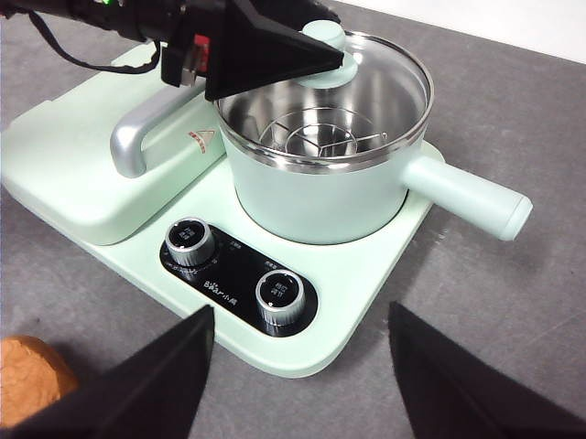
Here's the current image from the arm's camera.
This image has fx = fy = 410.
[request] How far is it from the fingertips to the steel rack seen at (320, 137)? Tell me briefly.
[reply] The fingertips are 26.1 centimeters from the steel rack seen at (320, 137).
